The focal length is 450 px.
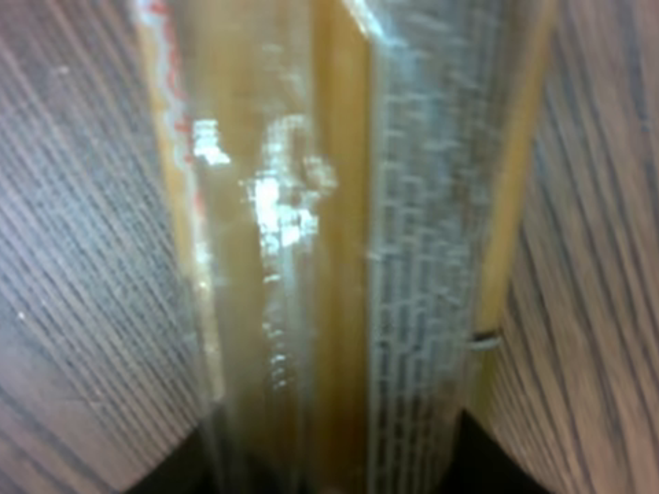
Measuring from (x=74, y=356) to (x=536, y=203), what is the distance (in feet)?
0.38

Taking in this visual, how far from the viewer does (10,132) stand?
0.316 feet

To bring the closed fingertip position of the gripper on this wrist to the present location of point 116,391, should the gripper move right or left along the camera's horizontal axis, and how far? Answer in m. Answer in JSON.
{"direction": "left", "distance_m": 0.059}

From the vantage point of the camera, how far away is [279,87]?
0.282ft

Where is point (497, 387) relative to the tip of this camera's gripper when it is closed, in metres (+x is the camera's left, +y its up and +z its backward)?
(-0.039, -0.001, -0.017)

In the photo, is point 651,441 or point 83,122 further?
point 651,441

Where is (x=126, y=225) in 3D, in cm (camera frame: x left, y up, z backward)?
(4.6, 0.5, -10.2)

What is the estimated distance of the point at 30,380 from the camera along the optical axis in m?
0.12

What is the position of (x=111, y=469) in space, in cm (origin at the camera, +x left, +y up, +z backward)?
(6.0, -6.2, -12.5)

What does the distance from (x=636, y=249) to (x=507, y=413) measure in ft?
0.17

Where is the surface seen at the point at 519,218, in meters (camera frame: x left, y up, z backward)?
(-0.042, 0.006, -0.097)

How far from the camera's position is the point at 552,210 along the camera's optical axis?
0.10 metres

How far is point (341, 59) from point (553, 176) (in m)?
0.05

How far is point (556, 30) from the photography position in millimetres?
85

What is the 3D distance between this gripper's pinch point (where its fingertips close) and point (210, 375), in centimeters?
3.8

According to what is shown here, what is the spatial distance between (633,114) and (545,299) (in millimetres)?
44

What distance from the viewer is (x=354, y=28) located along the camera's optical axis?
8.1cm

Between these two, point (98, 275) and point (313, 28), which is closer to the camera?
point (313, 28)

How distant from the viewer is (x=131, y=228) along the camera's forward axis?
102 millimetres

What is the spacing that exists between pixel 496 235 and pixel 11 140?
0.11 metres

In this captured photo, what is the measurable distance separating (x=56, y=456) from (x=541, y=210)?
0.14 meters

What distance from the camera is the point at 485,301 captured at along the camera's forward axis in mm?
103

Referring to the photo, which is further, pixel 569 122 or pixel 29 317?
pixel 29 317

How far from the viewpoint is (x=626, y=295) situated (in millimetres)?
102

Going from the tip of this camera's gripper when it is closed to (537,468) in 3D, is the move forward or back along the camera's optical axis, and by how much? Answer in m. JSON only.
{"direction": "forward", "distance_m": 0.025}
